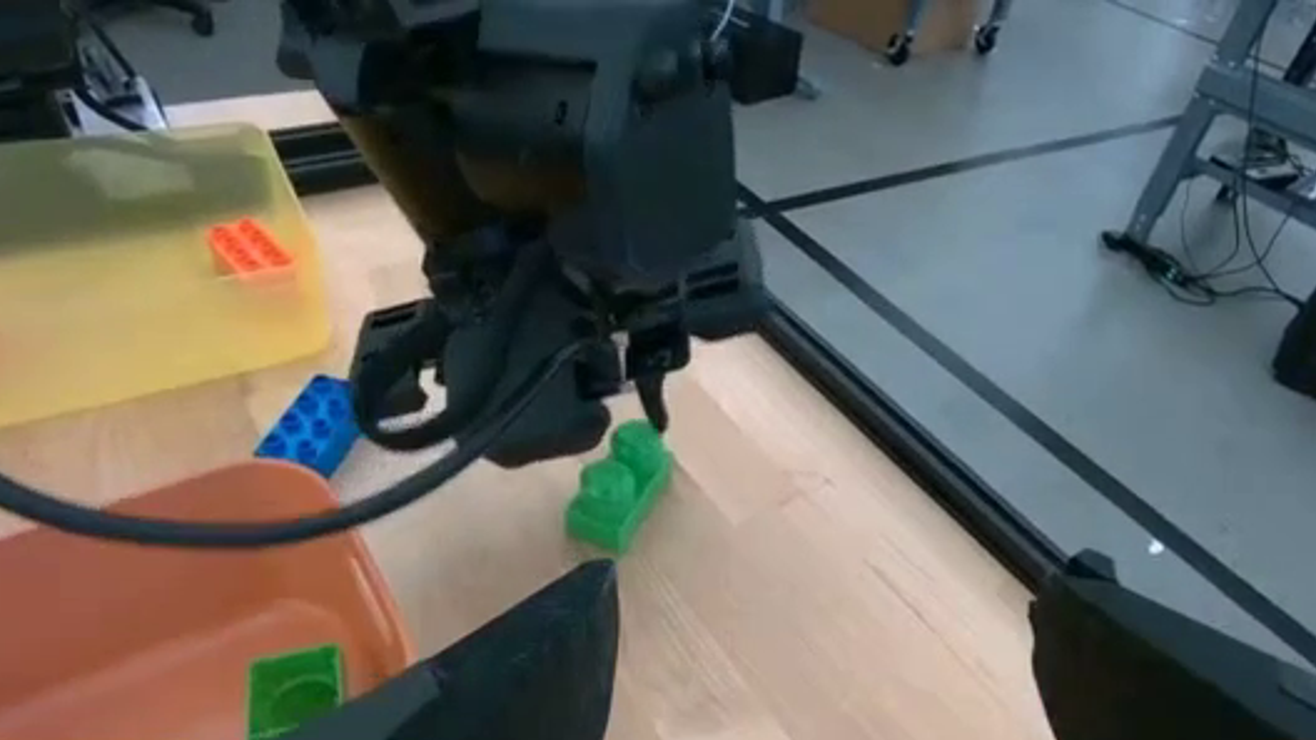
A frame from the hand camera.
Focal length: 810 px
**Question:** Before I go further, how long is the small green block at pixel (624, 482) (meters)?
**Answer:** 0.065 m

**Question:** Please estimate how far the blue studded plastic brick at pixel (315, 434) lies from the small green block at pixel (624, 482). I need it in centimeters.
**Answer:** 16.1 cm

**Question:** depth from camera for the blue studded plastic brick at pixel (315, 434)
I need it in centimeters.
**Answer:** 40.5 cm

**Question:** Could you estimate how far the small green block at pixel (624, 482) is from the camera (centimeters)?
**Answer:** 38.6 cm

